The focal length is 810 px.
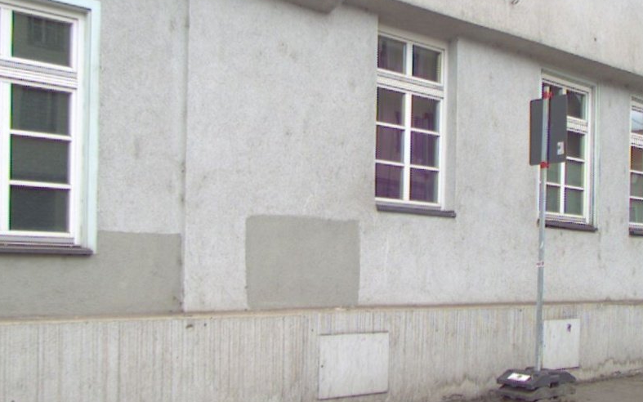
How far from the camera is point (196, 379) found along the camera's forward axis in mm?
5850

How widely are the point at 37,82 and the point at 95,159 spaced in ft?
1.99

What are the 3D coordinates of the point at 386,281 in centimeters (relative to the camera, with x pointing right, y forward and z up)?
(59, 735, -71)

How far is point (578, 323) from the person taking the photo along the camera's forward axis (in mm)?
9176

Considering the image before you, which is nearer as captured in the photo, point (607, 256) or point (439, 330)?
point (439, 330)

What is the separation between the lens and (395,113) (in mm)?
8082

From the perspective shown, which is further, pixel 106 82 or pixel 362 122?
pixel 362 122

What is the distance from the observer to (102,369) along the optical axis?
5.38 meters

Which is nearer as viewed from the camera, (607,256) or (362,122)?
(362,122)

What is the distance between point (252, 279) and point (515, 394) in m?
2.93

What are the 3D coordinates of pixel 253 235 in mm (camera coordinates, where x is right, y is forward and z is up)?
(-535, 6378, -271)

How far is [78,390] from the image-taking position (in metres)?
5.24

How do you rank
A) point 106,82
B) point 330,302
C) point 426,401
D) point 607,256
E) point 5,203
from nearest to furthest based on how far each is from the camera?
1. point 5,203
2. point 106,82
3. point 330,302
4. point 426,401
5. point 607,256

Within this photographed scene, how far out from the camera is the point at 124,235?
5719mm

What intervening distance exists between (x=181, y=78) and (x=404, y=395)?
11.0 ft

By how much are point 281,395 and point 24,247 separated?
2.26 metres

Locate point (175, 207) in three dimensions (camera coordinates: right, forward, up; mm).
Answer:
(-1093, 6049, -55)

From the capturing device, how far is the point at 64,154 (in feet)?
18.2

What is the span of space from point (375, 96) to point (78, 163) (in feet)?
10.5

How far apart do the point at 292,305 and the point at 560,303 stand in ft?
12.2

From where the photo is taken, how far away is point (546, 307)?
8774 mm

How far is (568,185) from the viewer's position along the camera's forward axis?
9518 mm

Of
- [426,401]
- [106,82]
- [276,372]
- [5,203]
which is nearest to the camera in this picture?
[5,203]
